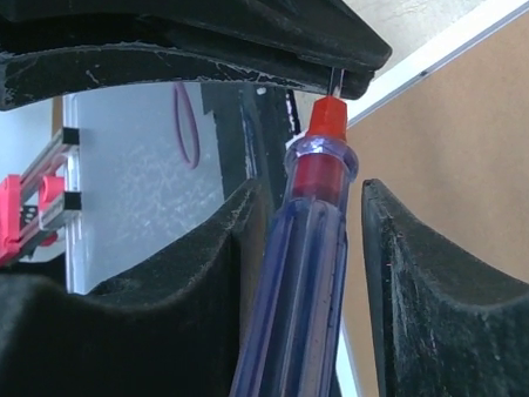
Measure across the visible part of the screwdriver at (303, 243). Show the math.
Actual size ≈ 1.9 cm
Opposite edges: (268, 235), (346, 253)
Size in the image = √((346 - 268)² + (253 - 235)²) = 80 px
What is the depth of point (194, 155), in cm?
53.8
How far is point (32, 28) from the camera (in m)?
0.132
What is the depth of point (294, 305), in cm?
10.7
